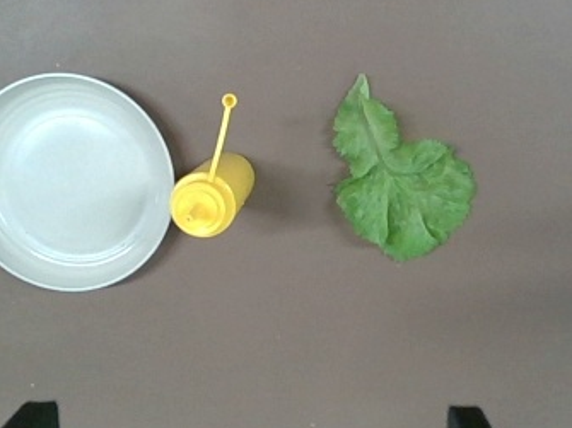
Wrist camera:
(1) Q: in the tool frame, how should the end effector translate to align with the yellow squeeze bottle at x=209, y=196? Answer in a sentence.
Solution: Lining the jaws up with the yellow squeeze bottle at x=209, y=196 requires a translation of 0.051 m to the left and 0.015 m up.
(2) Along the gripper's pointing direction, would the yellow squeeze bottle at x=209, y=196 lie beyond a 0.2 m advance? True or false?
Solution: True.
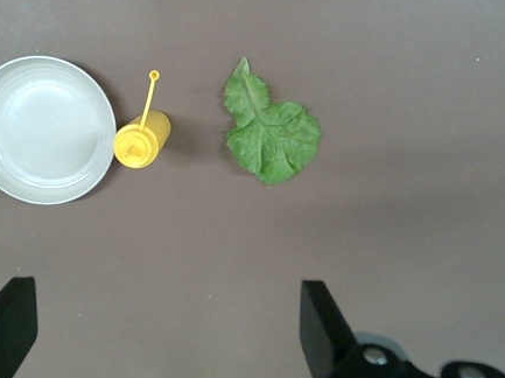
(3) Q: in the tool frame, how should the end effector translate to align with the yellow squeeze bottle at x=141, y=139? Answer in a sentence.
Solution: Lining the jaws up with the yellow squeeze bottle at x=141, y=139 requires a translation of 0.048 m to the left and 0.012 m up.
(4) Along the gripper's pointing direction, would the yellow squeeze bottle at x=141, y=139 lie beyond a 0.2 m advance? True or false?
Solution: True.
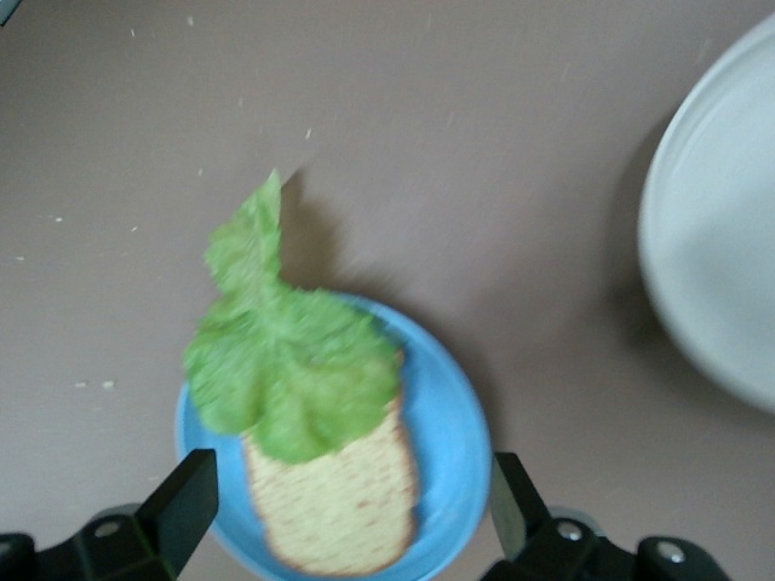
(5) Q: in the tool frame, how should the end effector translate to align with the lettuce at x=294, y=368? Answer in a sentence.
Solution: Lining the jaws up with the lettuce at x=294, y=368 requires a translation of 0.042 m to the left and 0.005 m up.
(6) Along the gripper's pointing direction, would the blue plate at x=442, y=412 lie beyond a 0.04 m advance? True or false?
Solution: True.
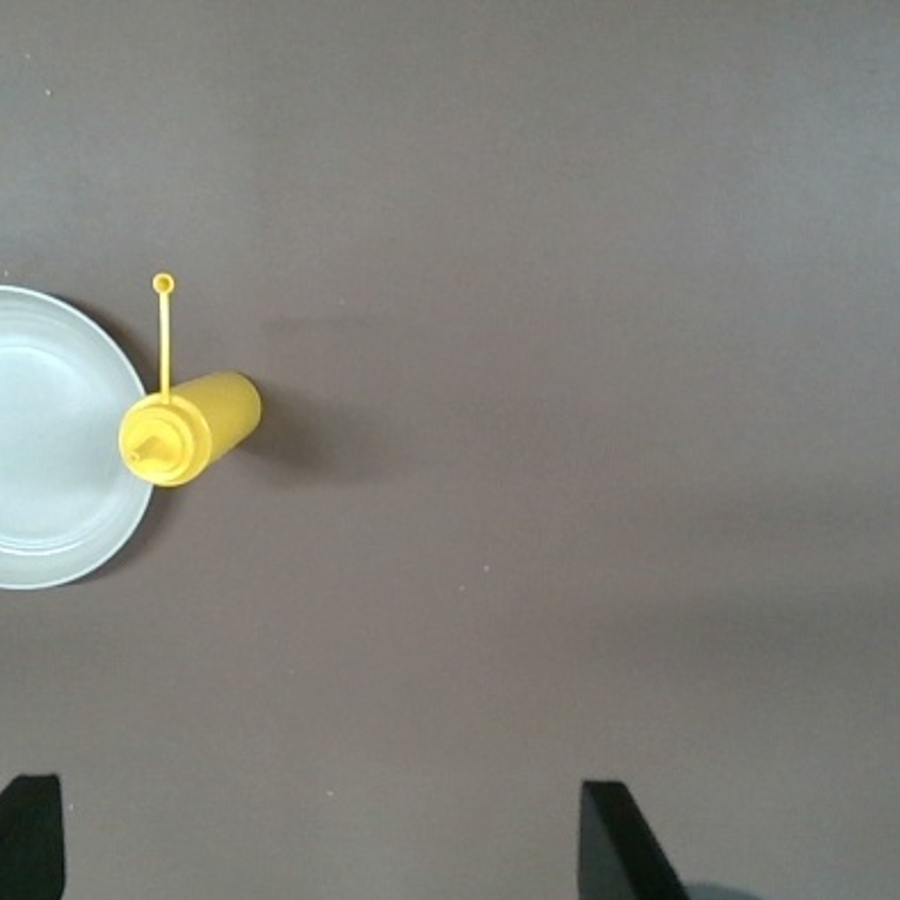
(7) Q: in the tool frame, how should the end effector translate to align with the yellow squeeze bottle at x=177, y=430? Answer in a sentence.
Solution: Lining the jaws up with the yellow squeeze bottle at x=177, y=430 requires a translation of 0.089 m to the left and 0.052 m up.
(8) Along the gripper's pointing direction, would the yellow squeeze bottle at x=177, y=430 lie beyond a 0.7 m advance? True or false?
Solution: False.
